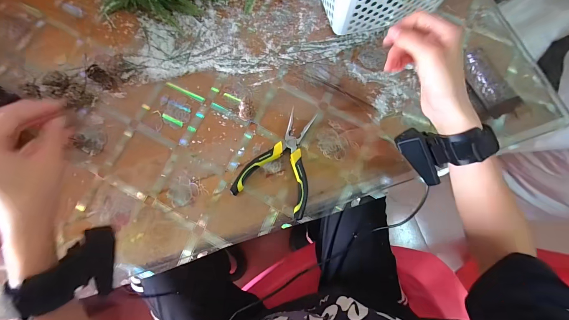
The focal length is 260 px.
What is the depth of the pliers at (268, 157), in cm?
36.9
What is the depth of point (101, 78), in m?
0.392
